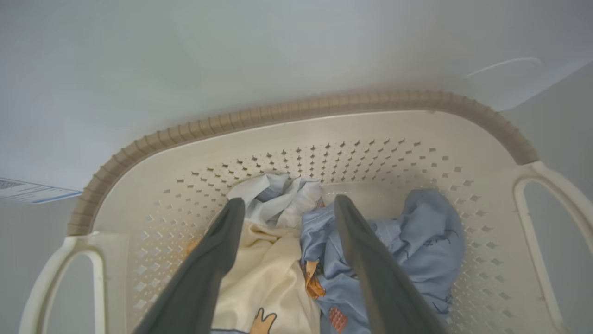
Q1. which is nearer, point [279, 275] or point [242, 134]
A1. point [242, 134]

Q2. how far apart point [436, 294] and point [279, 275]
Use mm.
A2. 124

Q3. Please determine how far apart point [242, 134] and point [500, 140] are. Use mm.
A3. 163

